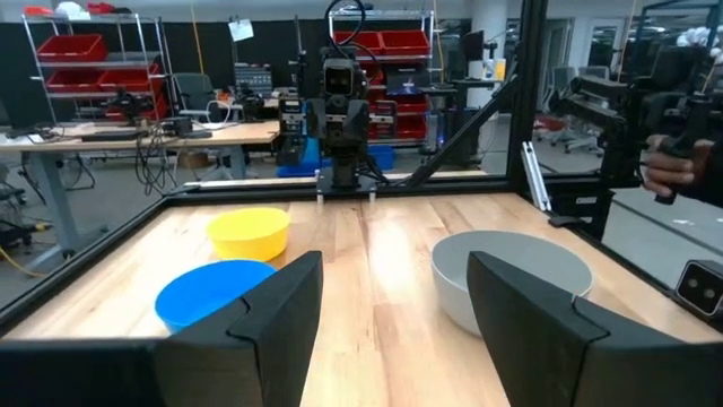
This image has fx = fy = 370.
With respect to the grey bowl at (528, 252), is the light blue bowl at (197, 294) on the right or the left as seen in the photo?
left
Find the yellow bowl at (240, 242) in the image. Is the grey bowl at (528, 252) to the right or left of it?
right
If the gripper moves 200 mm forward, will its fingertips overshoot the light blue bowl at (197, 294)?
no
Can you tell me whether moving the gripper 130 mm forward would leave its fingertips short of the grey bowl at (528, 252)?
yes
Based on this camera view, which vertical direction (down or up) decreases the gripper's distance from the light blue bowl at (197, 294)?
down
